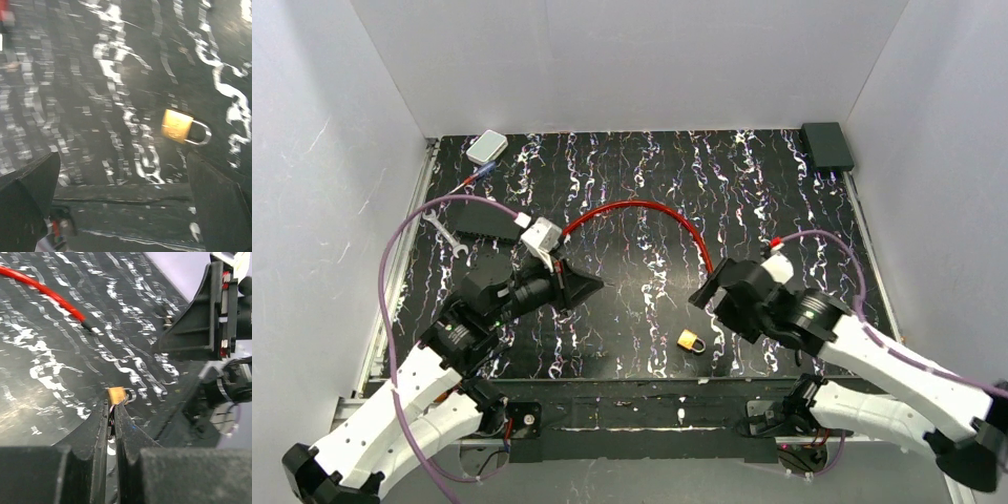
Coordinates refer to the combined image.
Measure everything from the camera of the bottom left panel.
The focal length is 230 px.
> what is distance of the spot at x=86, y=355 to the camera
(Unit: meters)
I'd estimate 0.441 meters.
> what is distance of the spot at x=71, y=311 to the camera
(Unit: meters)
I'd estimate 0.461 meters.
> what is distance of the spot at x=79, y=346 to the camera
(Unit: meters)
I'd estimate 0.442 meters.
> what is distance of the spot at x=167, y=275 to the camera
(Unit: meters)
I'd estimate 0.719 meters.
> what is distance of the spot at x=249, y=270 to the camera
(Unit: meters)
I'd estimate 0.620 meters.
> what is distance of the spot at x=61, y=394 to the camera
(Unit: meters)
I'd estimate 0.383 meters.
